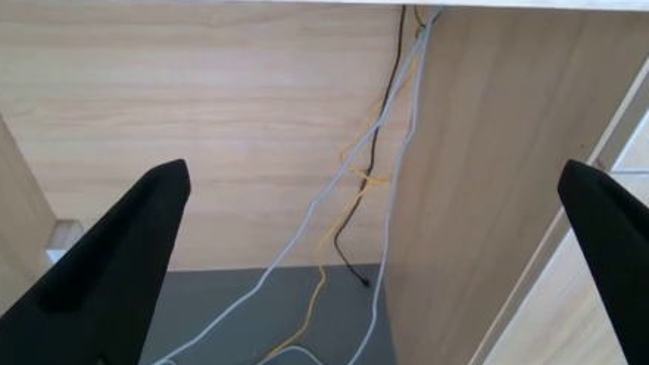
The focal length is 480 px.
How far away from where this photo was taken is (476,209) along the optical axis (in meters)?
0.61

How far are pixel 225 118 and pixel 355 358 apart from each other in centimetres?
57.8

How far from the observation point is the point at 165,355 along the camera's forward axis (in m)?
1.07

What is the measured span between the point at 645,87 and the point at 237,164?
76.1 cm

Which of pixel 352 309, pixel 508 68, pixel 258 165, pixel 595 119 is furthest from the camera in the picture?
pixel 352 309

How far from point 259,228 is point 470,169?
59.5cm

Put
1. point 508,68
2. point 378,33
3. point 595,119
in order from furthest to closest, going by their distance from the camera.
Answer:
point 378,33
point 508,68
point 595,119

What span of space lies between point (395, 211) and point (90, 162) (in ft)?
1.98

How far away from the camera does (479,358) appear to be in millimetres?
607

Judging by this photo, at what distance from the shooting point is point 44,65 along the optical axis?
0.82 m

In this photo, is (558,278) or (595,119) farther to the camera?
(558,278)

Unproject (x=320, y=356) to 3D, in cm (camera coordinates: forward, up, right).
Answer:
(106.8, -38.1, -0.7)

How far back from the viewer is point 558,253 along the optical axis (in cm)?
42.8

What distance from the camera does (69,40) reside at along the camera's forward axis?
0.79 metres

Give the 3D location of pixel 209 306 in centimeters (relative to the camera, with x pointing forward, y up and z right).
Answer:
(114.2, -28.8, -26.0)

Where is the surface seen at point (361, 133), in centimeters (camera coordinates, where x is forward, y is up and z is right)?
(93.9, 9.0, 7.2)

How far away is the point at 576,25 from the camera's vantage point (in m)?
0.40

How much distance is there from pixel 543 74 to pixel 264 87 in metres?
0.51

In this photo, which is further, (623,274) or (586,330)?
(586,330)

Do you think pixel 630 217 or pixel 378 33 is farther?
pixel 378 33

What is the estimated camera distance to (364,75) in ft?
2.80

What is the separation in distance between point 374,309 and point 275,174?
401 millimetres

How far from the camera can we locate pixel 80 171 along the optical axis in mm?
974
